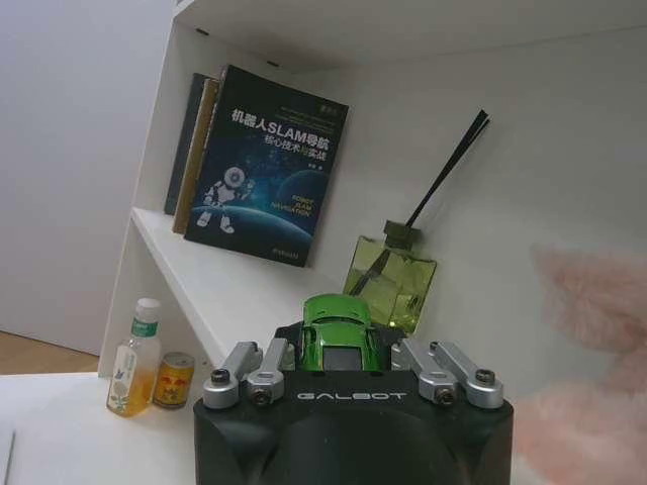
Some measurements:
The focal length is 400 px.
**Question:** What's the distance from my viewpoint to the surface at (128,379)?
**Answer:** Approx. 0.561 meters

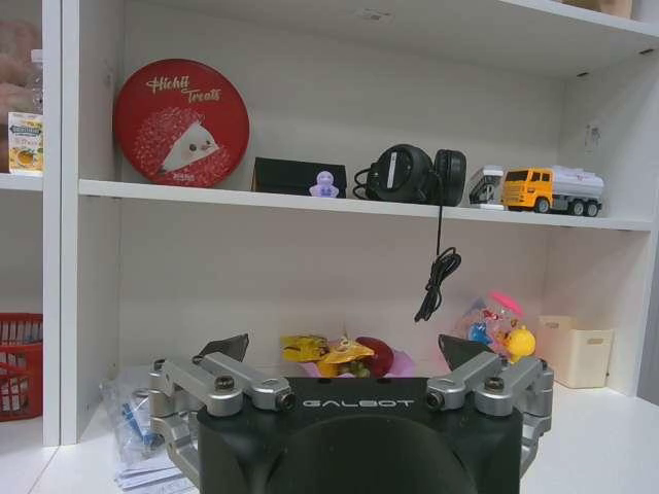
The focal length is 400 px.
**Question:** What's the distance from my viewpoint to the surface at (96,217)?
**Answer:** Approx. 0.578 meters

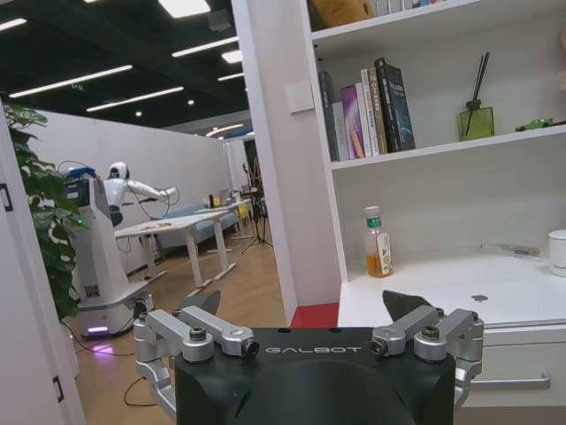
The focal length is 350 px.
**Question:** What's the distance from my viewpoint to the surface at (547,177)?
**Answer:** Approx. 1.079 meters

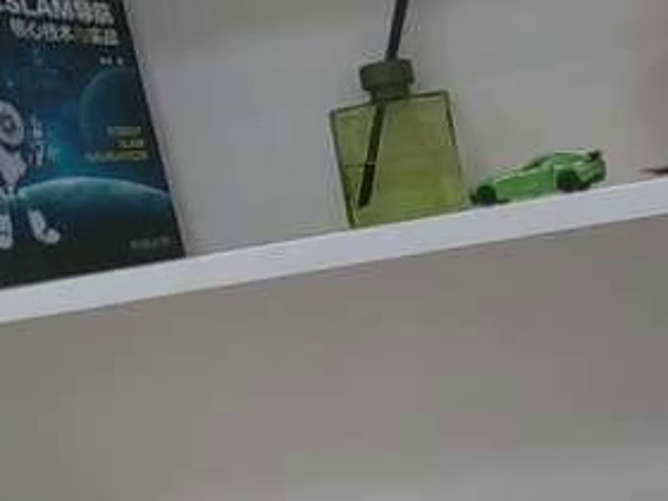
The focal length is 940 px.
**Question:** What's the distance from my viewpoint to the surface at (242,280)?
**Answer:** Approx. 0.464 meters

